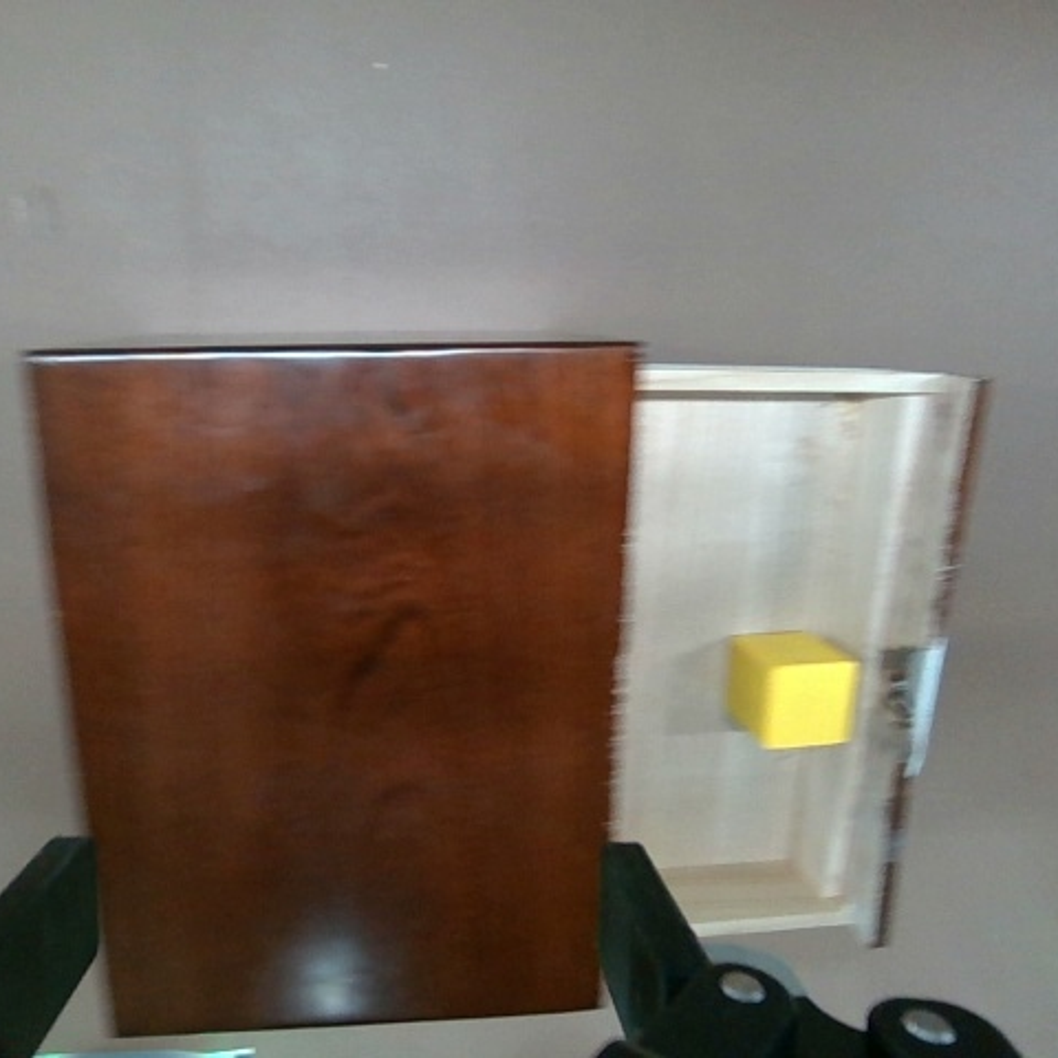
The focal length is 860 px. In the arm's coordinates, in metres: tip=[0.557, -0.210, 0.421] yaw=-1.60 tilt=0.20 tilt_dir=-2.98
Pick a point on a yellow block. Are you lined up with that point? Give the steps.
Yellow block: at (790, 695)
Spot straight below the gripper: (359, 542)
Offset right in the picture ~ 0.229 m
Offset up in the picture ~ -0.110 m
Picture right, in the arm's axes = (cos(yaw), sin(yaw)) = (cos(-1.60), sin(-1.60)) = (-0.029, -1.000)
Picture up, in the arm's axes = (-sin(yaw), cos(yaw)) = (1.000, -0.029)
Move = offset right * picture right + offset up * picture up = 0.229 * (-0.029, -1.000) + (-0.110) * (1.000, -0.029) = (-0.117, -0.226) m
New position = tip + move = (0.557, -0.210) + (-0.117, -0.226) = (0.440, -0.436) m
Length of the move = sqrt((-0.117)**2 + (-0.226)**2) = 0.254 m
Lined up (within 0.02 m)? 0.254 >= 0.02, so no
